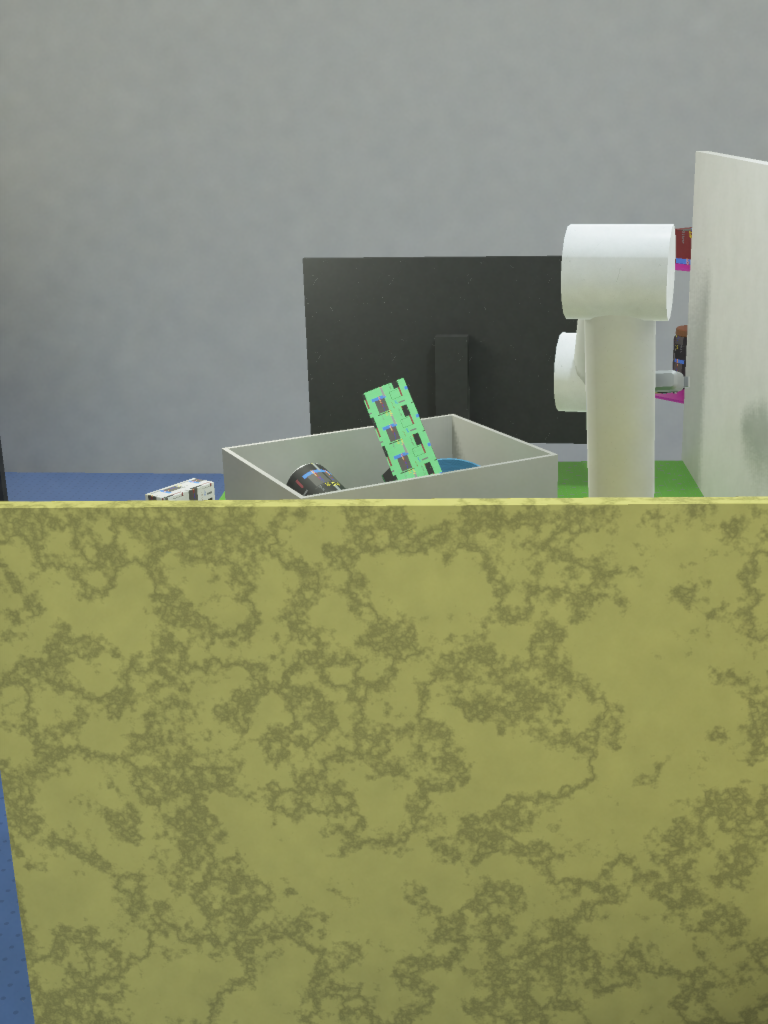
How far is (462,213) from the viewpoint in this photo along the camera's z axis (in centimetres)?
455.5

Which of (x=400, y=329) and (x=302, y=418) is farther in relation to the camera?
(x=302, y=418)

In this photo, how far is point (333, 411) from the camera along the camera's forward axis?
7.237ft

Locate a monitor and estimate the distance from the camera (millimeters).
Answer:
[439, 340], 2107 millimeters

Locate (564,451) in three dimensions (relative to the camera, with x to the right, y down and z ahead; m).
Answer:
(0.690, -0.231, 4.780)

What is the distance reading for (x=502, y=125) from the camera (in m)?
4.444

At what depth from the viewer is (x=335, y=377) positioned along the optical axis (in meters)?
2.186

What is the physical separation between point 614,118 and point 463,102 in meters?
0.534

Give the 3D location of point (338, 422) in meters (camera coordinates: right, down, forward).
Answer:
(-0.080, -0.158, 2.211)

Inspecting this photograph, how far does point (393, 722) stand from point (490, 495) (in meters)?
0.639

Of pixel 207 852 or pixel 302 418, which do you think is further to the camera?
pixel 302 418

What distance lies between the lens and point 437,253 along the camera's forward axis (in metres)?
4.610

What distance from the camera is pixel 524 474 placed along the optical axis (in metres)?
1.771

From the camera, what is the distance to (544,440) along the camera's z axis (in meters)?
2.155

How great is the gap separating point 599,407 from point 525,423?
74.9cm

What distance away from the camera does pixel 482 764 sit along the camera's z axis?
3.864ft

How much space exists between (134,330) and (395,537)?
3.919m
